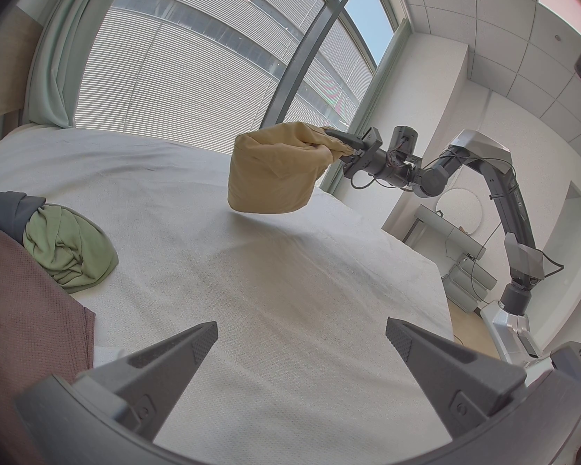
the point at <416, 217> depth (from camera) (meters):
2.09
the point at <430, 221> depth (from camera) (meters):
1.90
the point at <225, 227> depth (from camera) (meters):
0.35
the point at <310, 97> depth (from camera) (meters):
1.34
the point at <375, 291> depth (from camera) (meters):
0.38
the point at <291, 190> depth (from camera) (meters):
0.32
the point at <439, 140> camera distance (meters):
1.71
d(the point at <439, 140>, the point at <375, 291>) (meters):
2.52
